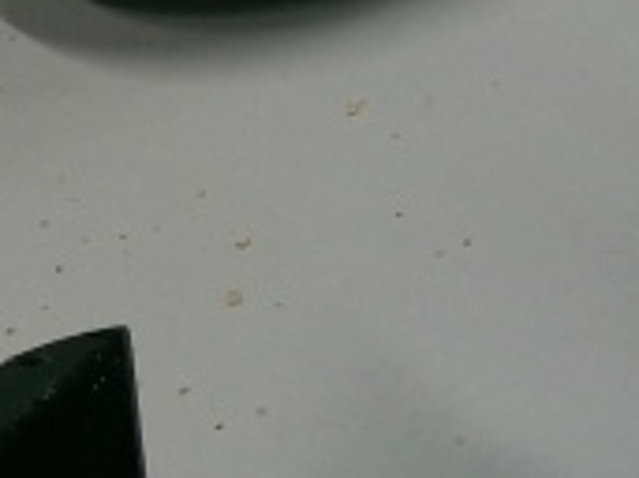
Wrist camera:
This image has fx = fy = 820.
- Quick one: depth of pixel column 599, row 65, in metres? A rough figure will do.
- 0.17 metres
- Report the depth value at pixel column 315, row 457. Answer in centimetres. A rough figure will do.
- 13 centimetres
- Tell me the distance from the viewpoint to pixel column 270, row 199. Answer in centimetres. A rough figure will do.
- 17 centimetres
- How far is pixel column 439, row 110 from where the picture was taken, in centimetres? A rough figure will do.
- 17 centimetres
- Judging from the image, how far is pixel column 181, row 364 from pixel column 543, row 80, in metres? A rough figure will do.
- 0.09 metres
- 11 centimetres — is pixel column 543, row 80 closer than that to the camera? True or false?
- false
